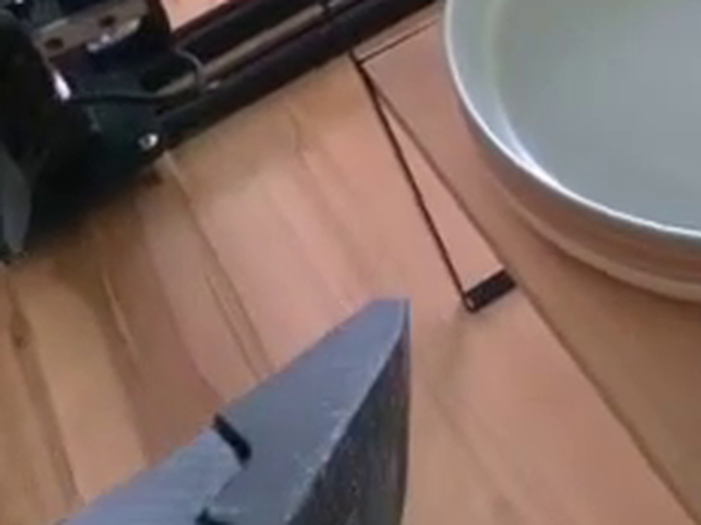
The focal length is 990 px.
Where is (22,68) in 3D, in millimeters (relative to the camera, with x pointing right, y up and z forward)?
(-110, 66, 345)

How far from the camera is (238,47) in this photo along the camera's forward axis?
596 mm

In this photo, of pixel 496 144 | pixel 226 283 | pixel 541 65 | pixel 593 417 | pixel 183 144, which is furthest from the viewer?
pixel 183 144

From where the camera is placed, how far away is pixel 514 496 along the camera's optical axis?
397 millimetres

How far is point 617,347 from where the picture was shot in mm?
256

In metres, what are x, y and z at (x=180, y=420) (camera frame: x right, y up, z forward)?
(-0.075, -0.070, 0.469)

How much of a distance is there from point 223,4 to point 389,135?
0.506 feet

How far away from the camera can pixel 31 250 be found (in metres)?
0.566

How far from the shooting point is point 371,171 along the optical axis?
521mm

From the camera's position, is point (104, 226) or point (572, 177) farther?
point (104, 226)

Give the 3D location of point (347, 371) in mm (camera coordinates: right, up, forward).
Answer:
(0, -9, 85)

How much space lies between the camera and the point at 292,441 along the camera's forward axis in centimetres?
7.3

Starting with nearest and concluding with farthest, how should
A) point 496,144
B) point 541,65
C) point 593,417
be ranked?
point 496,144 < point 541,65 < point 593,417

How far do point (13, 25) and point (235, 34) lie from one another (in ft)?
0.906

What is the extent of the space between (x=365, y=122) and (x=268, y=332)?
0.134 metres

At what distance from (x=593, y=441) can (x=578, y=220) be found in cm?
18.1

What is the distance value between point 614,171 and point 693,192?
0.023 metres

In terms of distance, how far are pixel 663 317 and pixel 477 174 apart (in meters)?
0.078

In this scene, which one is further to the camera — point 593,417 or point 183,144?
point 183,144

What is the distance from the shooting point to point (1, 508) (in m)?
0.473

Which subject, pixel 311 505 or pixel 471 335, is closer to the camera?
pixel 311 505

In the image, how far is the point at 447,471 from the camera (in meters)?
0.412

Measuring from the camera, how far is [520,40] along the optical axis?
0.981 ft
